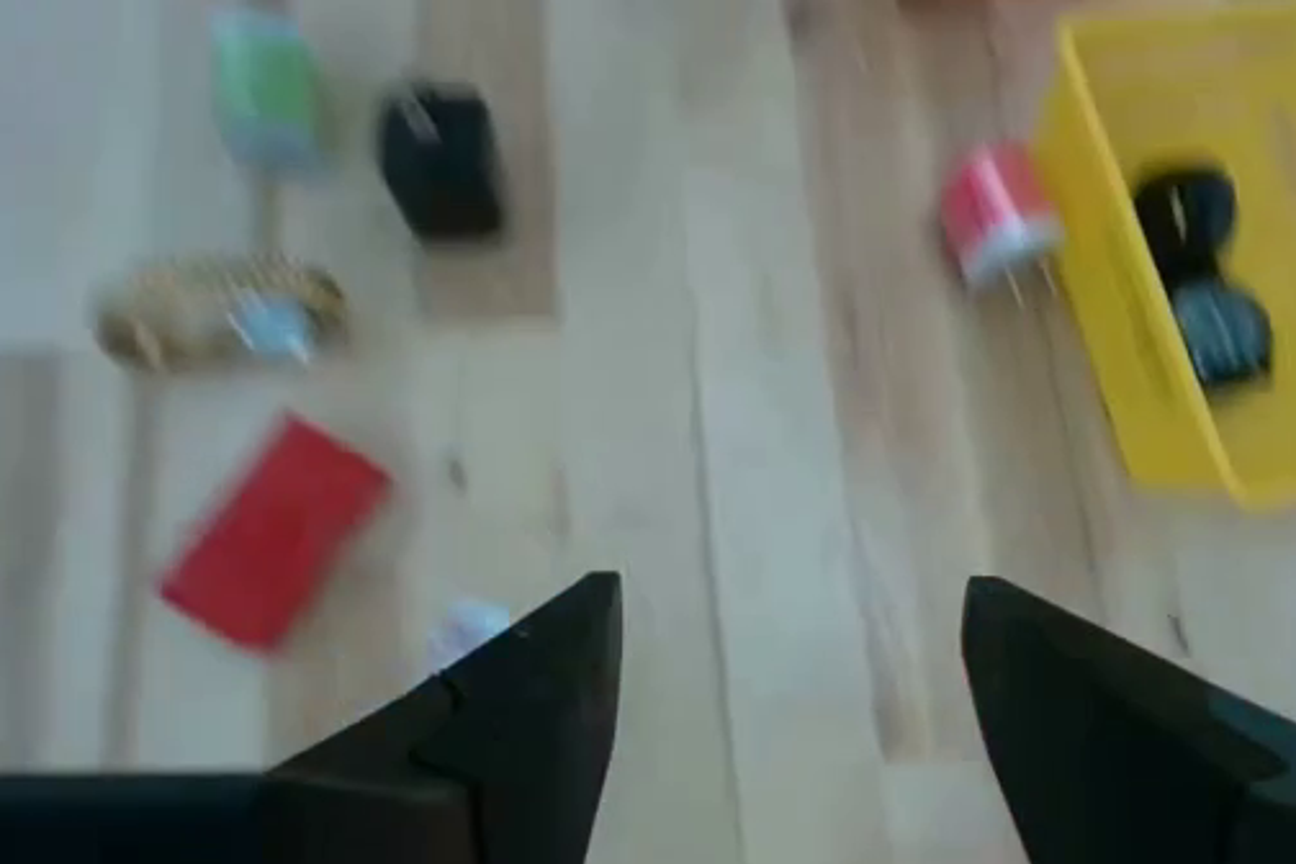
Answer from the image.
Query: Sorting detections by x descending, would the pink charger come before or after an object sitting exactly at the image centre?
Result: before
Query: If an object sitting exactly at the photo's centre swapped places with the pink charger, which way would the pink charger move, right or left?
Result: left
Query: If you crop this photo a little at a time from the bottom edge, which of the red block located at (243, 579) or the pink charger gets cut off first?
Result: the red block
